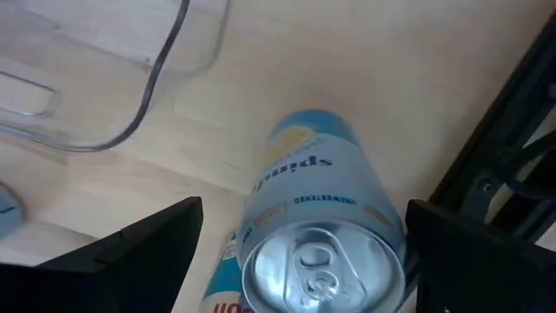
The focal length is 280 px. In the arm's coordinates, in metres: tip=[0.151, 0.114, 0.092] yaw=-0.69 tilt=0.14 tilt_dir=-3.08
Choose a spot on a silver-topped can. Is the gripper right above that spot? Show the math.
Silver-topped can: pixel (317, 230)
Going straight down, the gripper lands at: (307, 206)
Offset right in the image ~ 0.004 m
Offset up in the image ~ 0.002 m
Image right, in the arm's axes = (cos(yaw), sin(yaw)) = (cos(-0.69), sin(-0.69)) = (0.771, -0.637)
Image up, in the arm's axes = (-sin(yaw), cos(yaw)) = (0.637, 0.771)
Move = offset right * image right + offset up * image up = 0.004 * (0.771, -0.637) + 0.002 * (0.637, 0.771) = (0.004, -0.001) m
New position = tip + move = (0.151, 0.114) + (0.004, -0.001) = (0.155, 0.113) m
Length of the move = sqrt(0.004**2 + (-0.001)**2) = 0.004 m
Lined up (within 0.02 m)? 0.004 < 0.02, so yes
